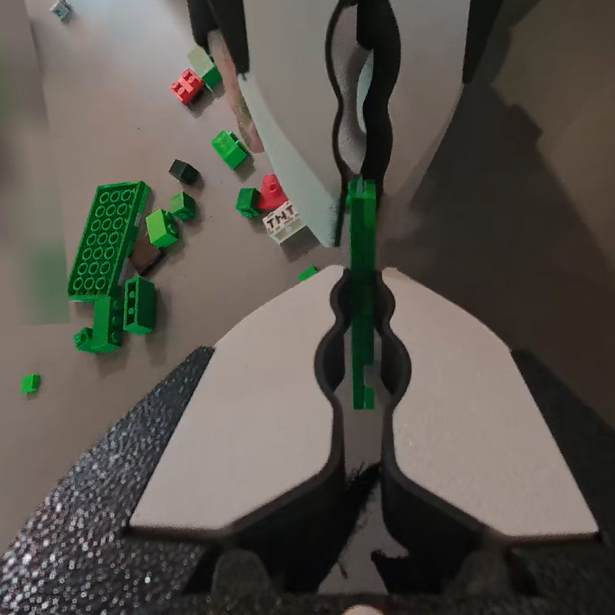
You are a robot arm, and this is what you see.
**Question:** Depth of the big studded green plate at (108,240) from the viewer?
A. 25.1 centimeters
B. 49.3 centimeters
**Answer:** A. 25.1 centimeters

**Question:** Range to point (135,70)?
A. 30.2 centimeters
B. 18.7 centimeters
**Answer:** A. 30.2 centimeters

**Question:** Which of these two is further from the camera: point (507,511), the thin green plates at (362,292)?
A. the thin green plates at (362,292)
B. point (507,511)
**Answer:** A. the thin green plates at (362,292)

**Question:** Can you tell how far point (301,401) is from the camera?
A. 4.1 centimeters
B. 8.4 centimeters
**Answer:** B. 8.4 centimeters

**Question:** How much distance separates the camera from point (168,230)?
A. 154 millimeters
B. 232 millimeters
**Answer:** B. 232 millimeters

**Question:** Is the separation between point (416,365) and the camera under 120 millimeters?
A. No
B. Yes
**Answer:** B. Yes

